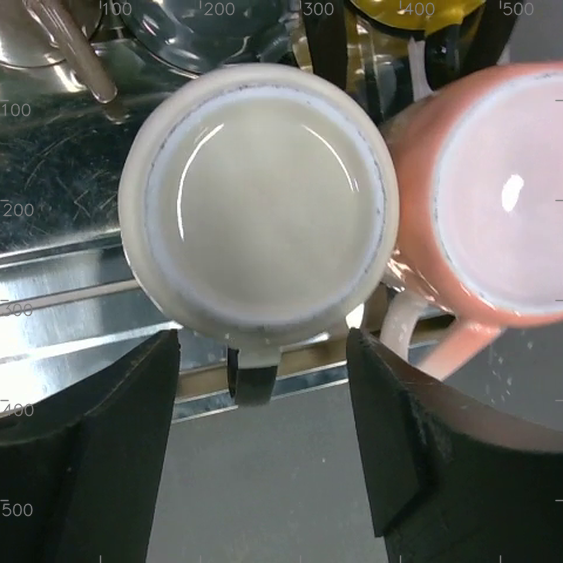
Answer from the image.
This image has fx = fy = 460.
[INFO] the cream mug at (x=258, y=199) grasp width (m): 0.08
